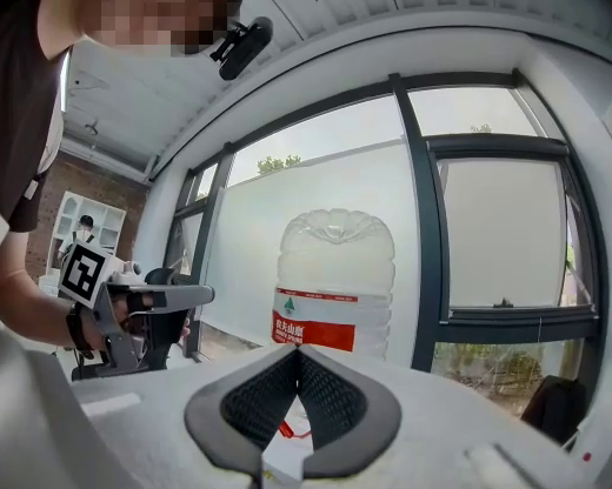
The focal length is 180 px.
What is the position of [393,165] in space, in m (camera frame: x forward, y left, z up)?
(0.861, -0.467, 0.428)

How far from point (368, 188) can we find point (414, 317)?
0.667 m

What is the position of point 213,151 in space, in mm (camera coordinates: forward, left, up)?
(1799, 1056, 1094)

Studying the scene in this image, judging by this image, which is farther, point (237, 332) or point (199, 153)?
point (199, 153)

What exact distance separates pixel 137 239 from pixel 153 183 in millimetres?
941

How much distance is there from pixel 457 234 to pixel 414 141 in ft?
1.584

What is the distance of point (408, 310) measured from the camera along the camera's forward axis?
658 mm

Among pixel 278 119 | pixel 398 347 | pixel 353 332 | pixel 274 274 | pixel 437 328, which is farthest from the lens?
pixel 278 119

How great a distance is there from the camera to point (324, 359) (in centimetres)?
8.5

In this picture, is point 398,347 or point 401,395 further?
point 398,347

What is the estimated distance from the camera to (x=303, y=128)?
4.313 feet

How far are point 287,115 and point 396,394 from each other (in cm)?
175.6

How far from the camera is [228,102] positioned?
50.91 inches

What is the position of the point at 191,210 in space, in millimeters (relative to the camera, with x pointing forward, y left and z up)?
(1792, 1292, 393)

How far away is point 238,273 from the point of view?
4.054 feet

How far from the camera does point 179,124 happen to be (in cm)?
164.3

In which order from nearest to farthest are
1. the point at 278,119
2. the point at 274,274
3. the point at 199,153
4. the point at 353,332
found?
the point at 353,332 < the point at 274,274 < the point at 278,119 < the point at 199,153

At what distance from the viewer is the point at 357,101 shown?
109.0cm

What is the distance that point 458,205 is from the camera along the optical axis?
2.152 feet

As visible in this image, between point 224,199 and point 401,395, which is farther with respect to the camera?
point 224,199

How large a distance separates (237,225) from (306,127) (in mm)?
965

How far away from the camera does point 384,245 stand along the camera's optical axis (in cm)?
29.7

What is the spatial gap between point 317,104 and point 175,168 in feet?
6.471
